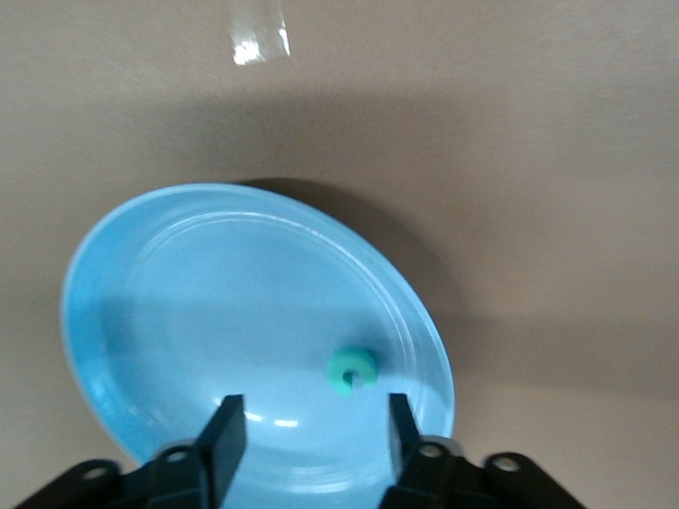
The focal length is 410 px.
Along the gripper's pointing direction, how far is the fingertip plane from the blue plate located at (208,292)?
4.5 cm
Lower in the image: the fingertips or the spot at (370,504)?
the spot at (370,504)
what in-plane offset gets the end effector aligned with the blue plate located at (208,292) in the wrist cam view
left 5.7 cm; up 4.2 cm
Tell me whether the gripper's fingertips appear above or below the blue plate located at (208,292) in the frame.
below
